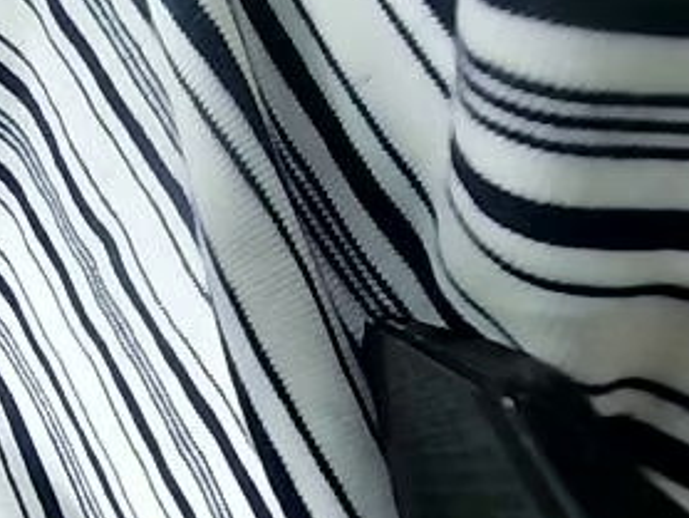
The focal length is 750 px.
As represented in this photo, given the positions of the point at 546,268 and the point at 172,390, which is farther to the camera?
the point at 172,390

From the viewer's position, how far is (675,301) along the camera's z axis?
81 mm

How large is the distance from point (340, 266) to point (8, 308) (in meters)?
0.09

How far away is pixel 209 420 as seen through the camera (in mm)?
113

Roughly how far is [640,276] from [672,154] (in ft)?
0.04

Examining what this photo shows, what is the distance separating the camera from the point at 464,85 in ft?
0.28

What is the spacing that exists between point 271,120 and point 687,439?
0.06 m

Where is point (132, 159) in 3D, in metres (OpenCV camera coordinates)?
(-0.035, -0.017, 0.121)

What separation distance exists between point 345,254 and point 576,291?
2.8 cm

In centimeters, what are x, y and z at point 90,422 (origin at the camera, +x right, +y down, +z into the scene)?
(-4.8, 3.1, 13.6)

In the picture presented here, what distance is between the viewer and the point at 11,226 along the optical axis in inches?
5.80

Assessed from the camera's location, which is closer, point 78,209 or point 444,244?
point 444,244

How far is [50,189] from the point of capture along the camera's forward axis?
0.453 ft

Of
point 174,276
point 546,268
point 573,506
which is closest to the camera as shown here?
point 573,506

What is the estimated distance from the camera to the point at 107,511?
13.4 cm

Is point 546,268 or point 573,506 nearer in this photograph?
point 573,506

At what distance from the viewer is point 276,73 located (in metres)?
0.10

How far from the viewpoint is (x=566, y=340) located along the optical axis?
3.32 inches

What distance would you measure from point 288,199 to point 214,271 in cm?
1.4

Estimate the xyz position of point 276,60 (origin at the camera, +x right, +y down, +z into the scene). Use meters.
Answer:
(-0.009, -0.026, 0.101)

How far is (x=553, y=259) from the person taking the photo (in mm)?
81

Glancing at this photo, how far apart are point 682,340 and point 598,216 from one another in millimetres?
16

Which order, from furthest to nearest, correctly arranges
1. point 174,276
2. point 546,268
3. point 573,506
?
point 174,276 > point 546,268 > point 573,506
